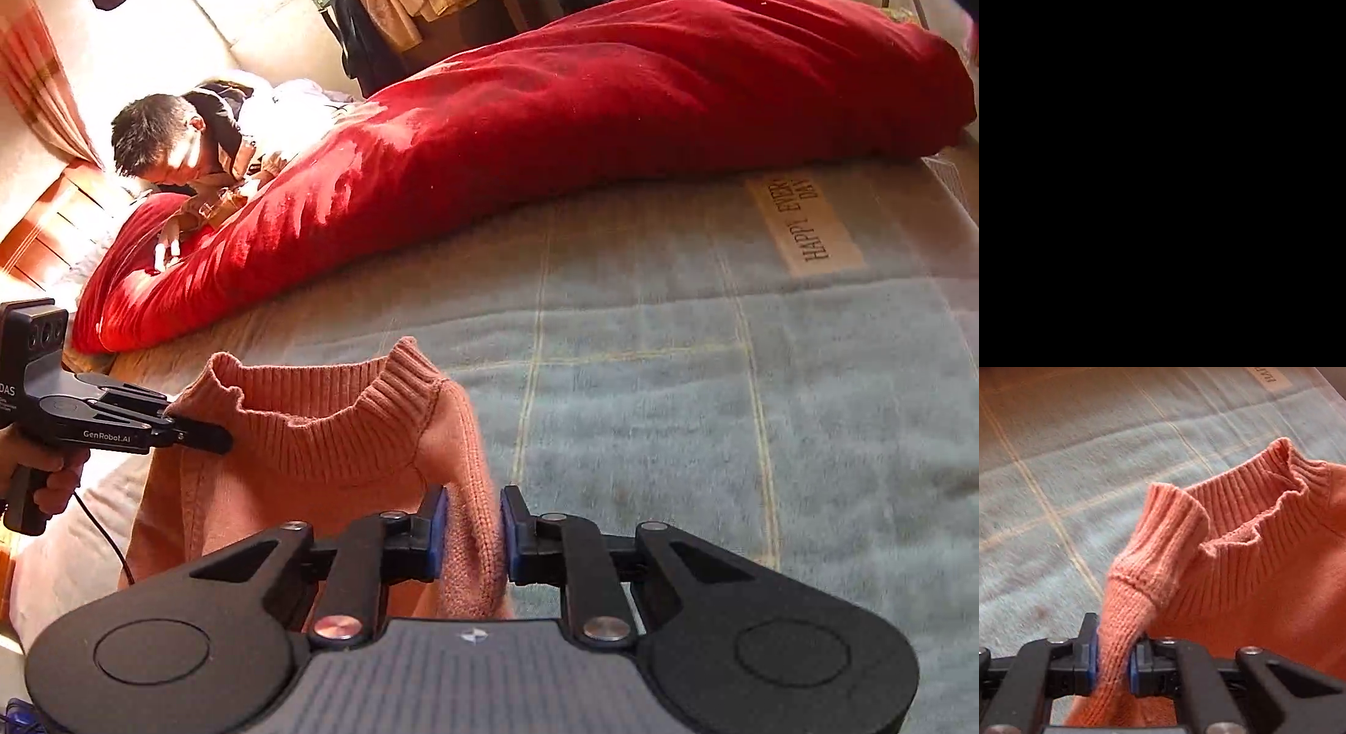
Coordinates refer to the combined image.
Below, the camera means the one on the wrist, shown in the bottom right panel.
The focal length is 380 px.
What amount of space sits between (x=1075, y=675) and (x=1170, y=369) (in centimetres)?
38.6

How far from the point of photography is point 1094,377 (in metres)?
0.343

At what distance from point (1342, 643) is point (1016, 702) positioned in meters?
0.243

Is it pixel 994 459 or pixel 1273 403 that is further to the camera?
pixel 1273 403

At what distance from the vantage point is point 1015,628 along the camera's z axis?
0.730ft

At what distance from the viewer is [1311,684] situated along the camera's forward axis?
7.8cm

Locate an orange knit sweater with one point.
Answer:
[1297, 576]

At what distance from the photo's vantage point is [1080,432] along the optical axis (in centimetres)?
30.6

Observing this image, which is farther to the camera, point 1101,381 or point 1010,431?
point 1101,381

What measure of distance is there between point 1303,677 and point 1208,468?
28.9 cm

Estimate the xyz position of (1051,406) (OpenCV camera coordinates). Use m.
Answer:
(-0.095, -0.126, 0.307)

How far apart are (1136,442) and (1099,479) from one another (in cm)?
5.7

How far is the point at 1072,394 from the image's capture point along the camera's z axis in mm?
322

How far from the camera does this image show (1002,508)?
251 millimetres

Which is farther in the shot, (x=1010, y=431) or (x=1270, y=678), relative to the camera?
(x=1010, y=431)

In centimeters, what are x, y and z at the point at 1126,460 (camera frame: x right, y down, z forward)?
(-2.9, -7.6, 31.2)

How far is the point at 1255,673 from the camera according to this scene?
83mm

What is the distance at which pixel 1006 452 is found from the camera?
0.887ft
